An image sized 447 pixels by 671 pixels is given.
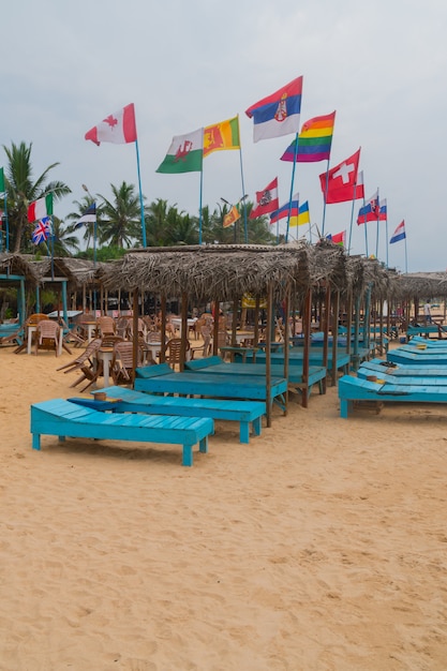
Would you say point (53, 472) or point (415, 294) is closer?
point (53, 472)

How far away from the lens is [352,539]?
4.15m

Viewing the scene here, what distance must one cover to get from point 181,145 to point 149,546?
24.5 ft

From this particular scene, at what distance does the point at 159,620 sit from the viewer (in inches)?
120

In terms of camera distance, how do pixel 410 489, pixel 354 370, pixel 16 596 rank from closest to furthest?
pixel 16 596 → pixel 410 489 → pixel 354 370

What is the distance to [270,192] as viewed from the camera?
1514 centimetres

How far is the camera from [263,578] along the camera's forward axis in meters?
3.54

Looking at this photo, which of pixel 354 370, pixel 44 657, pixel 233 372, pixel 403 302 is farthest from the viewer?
pixel 403 302

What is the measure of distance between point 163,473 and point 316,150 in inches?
301

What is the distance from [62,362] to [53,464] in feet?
26.2

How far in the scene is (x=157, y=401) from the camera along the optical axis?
7.52m

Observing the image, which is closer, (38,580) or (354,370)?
(38,580)

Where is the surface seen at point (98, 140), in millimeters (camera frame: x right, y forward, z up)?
(-2078, 9781, 3223)

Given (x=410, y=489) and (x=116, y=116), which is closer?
(x=410, y=489)

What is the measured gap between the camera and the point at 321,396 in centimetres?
1073

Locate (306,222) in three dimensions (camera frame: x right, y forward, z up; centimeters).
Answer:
(251, 1792, 343)

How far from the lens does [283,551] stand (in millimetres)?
3941

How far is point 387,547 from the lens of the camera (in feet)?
13.2

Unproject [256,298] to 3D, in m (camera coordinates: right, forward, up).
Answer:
(0.73, 12.89, 0.81)

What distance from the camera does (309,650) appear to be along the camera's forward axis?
280 cm

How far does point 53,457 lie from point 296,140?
643 centimetres

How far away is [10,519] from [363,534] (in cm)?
260

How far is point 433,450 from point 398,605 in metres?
3.81
